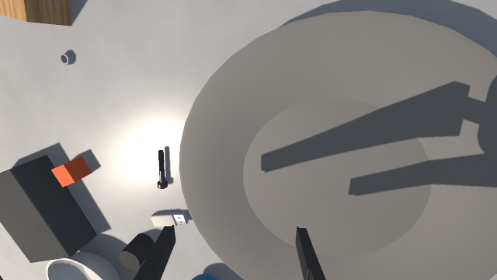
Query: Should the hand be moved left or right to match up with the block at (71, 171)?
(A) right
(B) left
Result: (B)
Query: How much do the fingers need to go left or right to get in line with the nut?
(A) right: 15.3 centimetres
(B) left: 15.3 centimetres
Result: (B)
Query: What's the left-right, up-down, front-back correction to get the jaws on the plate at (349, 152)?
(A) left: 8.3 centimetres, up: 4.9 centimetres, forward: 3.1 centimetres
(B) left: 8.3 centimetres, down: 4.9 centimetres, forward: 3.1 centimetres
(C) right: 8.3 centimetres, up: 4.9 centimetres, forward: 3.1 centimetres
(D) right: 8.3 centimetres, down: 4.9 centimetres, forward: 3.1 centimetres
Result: (C)
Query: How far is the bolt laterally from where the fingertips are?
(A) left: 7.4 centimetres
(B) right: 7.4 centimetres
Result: (A)
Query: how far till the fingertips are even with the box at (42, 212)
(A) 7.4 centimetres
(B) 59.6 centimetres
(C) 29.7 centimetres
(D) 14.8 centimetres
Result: (A)
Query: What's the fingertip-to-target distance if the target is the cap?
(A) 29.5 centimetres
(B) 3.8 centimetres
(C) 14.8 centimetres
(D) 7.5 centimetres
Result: (C)
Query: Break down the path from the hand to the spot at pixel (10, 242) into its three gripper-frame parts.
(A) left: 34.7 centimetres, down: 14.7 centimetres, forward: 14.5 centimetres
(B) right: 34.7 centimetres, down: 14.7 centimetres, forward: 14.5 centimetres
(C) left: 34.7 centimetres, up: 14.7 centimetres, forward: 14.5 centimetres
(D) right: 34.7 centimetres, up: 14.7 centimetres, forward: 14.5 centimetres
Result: (A)
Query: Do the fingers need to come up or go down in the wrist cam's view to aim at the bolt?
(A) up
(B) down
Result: (A)
